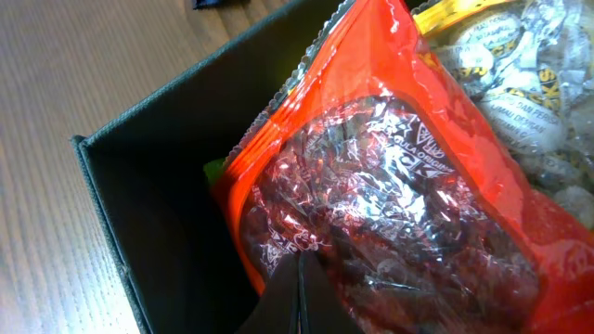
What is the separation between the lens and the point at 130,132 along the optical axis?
0.324ft

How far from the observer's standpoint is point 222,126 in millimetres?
126

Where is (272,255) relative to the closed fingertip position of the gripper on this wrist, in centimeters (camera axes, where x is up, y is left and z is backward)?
(0.5, 0.7, -0.6)

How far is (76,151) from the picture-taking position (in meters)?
0.093

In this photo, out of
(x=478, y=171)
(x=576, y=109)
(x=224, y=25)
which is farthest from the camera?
(x=224, y=25)

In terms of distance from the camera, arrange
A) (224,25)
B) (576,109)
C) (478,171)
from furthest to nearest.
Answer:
(224,25) > (576,109) > (478,171)

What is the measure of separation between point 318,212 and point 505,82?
0.072m

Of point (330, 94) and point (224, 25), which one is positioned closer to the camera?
point (330, 94)

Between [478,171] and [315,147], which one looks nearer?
[478,171]

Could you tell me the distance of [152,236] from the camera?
9.9 centimetres

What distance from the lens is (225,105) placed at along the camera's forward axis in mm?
114

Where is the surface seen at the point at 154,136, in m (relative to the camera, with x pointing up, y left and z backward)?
(0.010, 0.050, -0.108)

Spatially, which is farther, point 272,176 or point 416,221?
point 272,176

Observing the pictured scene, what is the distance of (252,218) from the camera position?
0.345 ft

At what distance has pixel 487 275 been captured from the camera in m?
0.069

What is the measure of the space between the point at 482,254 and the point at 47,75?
0.905 ft

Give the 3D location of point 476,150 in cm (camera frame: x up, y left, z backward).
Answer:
(0.3, -4.1, -6.7)

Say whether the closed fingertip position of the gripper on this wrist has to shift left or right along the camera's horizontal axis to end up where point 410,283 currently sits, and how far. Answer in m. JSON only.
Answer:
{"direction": "right", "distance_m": 0.031}

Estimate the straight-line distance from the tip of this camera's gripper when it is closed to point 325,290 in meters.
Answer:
0.025

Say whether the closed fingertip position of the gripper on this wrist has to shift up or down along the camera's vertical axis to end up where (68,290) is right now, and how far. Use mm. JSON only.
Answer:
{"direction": "down", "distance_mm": 40}

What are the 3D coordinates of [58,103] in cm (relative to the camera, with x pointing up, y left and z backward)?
(4.3, 16.2, -20.6)

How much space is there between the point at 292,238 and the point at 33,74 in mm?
240

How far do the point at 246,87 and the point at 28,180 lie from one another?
18.7cm

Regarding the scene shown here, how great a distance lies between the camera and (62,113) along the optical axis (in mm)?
203

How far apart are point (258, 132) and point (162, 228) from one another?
0.048 m

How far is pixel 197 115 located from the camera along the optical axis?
0.110 meters

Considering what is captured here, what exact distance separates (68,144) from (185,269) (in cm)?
15.3
